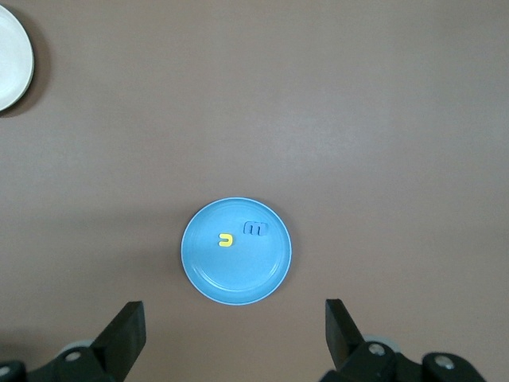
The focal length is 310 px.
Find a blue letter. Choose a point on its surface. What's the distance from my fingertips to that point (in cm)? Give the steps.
Where the fingertips would meet: at (236, 304), depth ≈ 16.4 cm
Blue letter: at (257, 230), depth ≈ 56.6 cm
Ahead = object depth - fingertip depth = 56.6 - 16.4 = 40.2 cm
Right of the fingertips ≈ 1.2 cm
Down from the fingertips ≈ 1.0 cm
Total distance = √(ahead² + right² + down²) = √(40.2² + 1.2² + 1.0²) = 40.2 cm
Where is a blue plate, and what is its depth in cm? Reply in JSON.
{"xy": [263, 282], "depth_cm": 57.1}
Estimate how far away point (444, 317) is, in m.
0.59
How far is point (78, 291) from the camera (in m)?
0.58
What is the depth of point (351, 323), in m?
0.12
